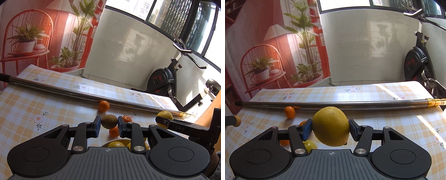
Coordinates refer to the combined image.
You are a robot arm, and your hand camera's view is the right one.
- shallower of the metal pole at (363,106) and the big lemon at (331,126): the big lemon
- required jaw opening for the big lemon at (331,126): 5 cm
